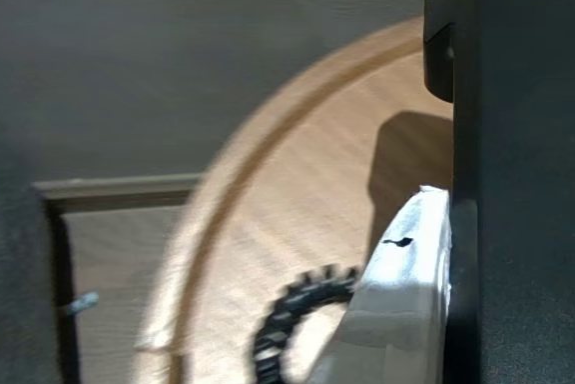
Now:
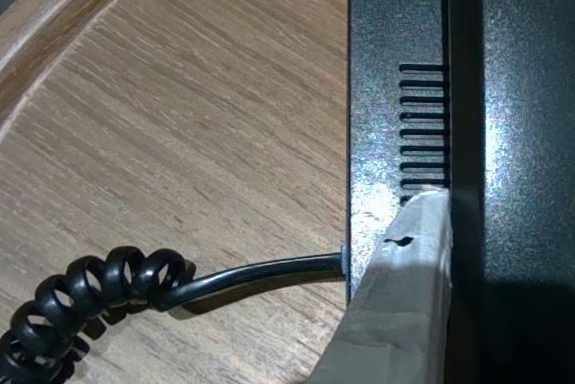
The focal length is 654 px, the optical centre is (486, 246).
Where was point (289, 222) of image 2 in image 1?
hidden
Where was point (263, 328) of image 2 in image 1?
hidden
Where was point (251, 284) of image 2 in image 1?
hidden
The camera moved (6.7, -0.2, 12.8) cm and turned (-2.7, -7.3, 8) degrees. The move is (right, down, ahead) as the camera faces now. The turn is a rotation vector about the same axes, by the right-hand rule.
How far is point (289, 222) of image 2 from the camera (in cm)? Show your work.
In image 1: hidden, so can't triangulate
Depth ≈ 19.4 cm
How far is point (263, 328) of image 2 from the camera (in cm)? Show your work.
In image 1: hidden, so can't triangulate
Depth ≈ 18.7 cm
